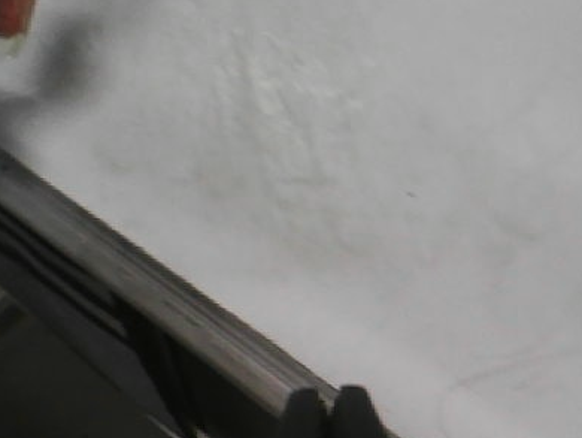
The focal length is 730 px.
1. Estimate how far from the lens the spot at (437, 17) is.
0.213 meters.
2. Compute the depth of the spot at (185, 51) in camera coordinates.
0.265 meters.
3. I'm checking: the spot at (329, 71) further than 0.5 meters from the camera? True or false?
False.
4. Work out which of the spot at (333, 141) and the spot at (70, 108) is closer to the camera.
The spot at (333, 141).
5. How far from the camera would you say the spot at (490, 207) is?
0.206 meters.
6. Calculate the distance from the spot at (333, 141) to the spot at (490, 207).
0.056 meters.
